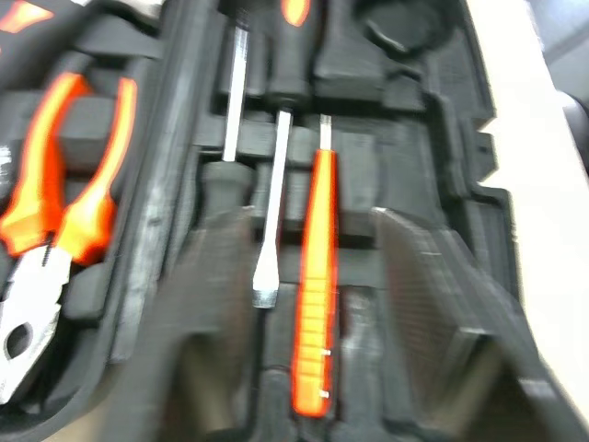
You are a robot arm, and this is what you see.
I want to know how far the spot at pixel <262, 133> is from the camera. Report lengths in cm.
16.8
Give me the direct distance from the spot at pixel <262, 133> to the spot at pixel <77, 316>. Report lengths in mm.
108
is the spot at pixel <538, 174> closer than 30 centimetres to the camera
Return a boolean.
true
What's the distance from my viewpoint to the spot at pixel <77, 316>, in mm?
139
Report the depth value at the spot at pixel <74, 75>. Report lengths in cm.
17.8
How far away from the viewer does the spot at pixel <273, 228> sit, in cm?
15.2
